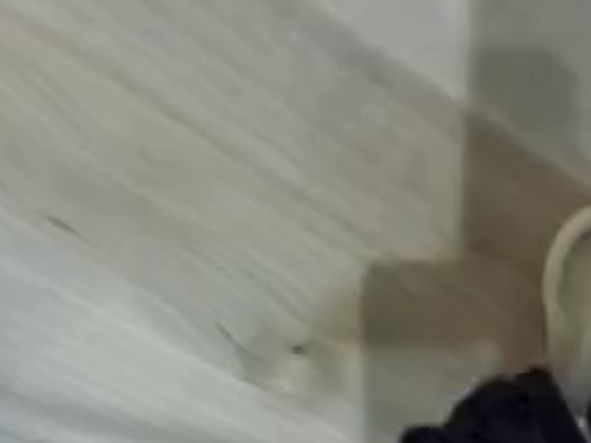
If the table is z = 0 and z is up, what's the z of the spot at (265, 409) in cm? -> 0.0 cm
